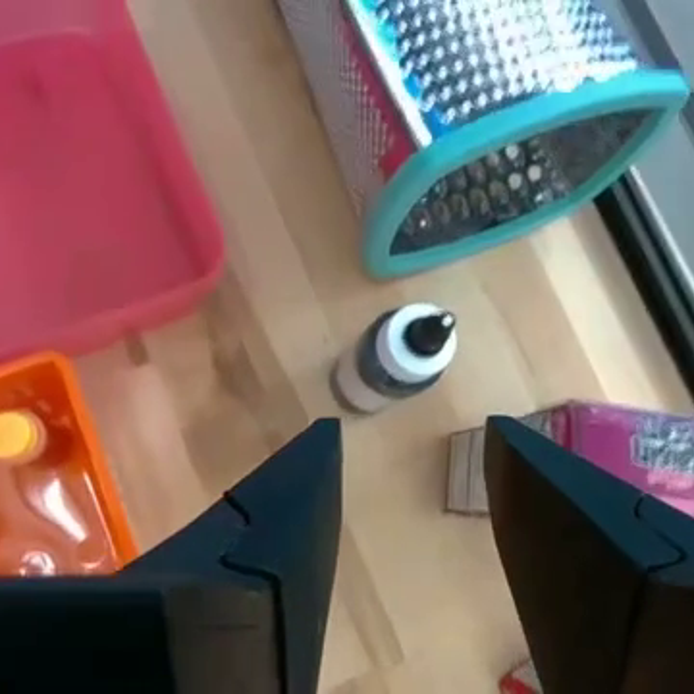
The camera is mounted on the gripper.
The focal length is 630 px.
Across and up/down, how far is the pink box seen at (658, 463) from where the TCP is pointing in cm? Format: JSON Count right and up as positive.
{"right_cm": 8.7, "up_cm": -5.6}
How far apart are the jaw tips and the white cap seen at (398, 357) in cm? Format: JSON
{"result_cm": 12.1}
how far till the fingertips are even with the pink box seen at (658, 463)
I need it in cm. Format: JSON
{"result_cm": 8.6}
